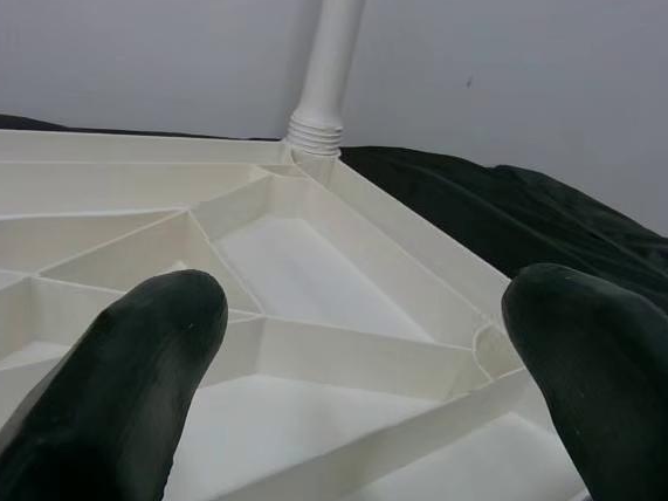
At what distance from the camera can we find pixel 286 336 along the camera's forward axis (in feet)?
0.720

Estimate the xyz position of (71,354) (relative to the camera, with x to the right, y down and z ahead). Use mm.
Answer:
(-36, 14, 64)

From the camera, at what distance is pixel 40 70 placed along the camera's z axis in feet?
1.314

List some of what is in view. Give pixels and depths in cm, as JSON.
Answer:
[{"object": "ribbed underside", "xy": [297, 282], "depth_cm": 31.4}]

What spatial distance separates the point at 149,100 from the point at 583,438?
460 mm

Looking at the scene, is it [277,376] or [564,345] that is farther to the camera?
[277,376]

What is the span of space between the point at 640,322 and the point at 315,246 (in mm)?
296

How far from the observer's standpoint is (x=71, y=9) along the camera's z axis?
1.279ft

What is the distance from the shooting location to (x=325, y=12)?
0.422 meters

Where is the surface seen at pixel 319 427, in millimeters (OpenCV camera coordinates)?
(-6, 79, 210)

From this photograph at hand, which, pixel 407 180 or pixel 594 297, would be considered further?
pixel 407 180

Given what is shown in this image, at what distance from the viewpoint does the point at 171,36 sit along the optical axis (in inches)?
16.95

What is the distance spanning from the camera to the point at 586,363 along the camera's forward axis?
0.251 feet

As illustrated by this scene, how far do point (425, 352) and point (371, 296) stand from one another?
0.090m

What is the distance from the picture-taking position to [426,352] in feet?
0.764

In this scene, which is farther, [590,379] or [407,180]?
[407,180]

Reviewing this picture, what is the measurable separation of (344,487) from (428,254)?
7.00 inches

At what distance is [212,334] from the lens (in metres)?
0.092
